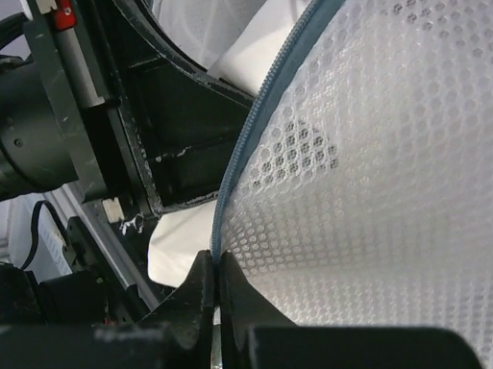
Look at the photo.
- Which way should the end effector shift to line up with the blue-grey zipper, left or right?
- Right
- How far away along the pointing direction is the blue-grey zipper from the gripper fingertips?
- Around 3.7 cm
